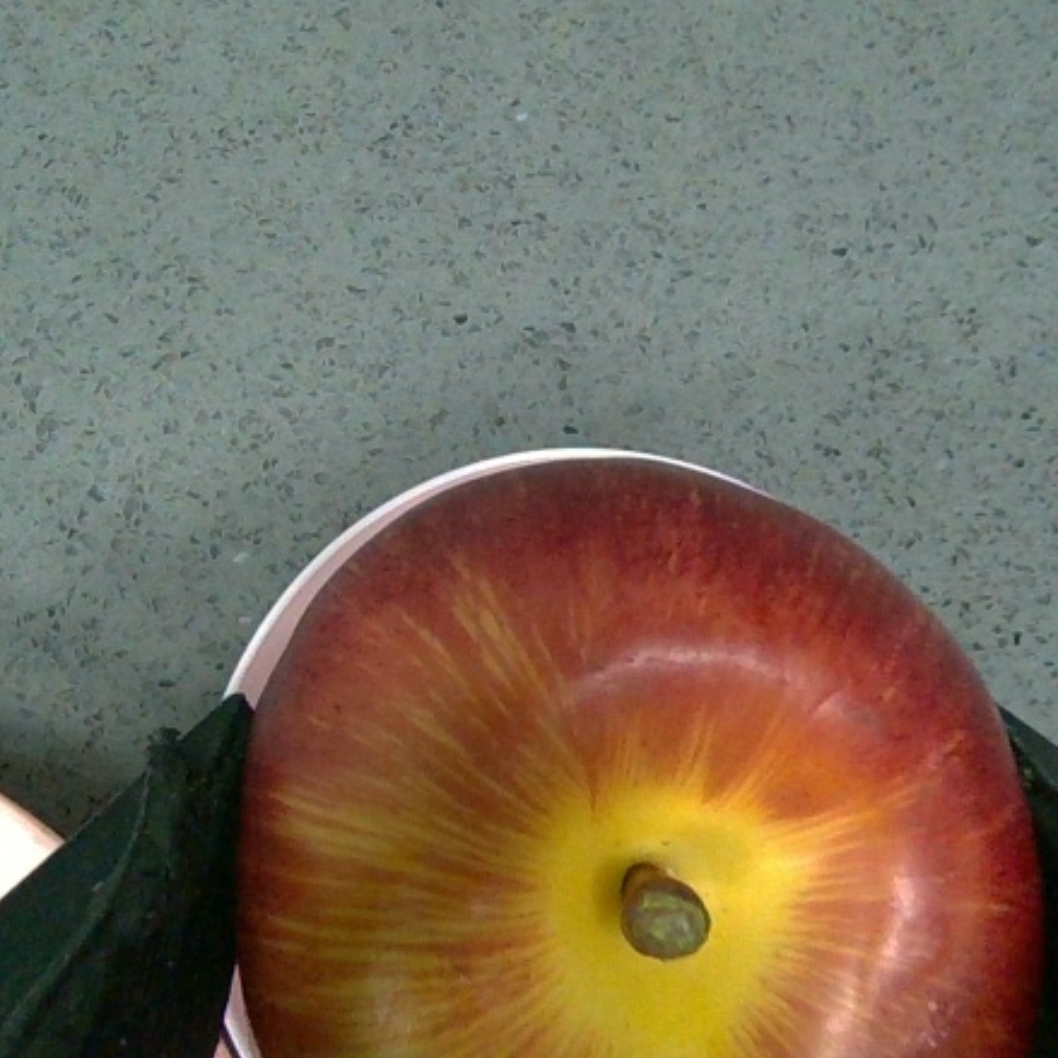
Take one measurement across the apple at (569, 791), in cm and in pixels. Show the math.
Physical span ≈ 6.4 cm
Opposite edges: (244, 791), (1020, 791)
Span in pixels = 1020 - 244 = 776 px
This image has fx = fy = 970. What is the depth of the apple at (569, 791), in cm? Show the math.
Depth = focal length × physical span / span in pixels = 970 × 6.4 / 776 = 8.0 cm
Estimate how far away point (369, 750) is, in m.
0.074
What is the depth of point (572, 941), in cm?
7.2
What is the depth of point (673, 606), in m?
0.075
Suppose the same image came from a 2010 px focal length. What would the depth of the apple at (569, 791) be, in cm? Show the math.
Depth = focal length × physical span / span in pixels = 2010 × 6.4 / 776 = 16.6 cm
